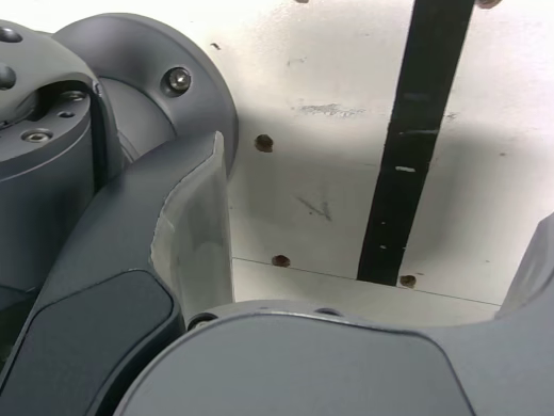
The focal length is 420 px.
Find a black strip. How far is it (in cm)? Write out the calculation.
Position in the image: (423, 123)
Edges: (391, 113), (440, 126)
Size in the image = sqrt((440 - 391)^2 + (126 - 113)^2) = 51 px
Physical size ≈ 2.0 cm
Distance from the camera = focal length * physical size / size in the image = 420 * 2.0 / 51 = 16.5 cm
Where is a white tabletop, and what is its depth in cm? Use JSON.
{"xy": [339, 59], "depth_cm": 16.6}
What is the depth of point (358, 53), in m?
0.163
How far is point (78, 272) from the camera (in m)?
0.076
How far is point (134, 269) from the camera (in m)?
0.075
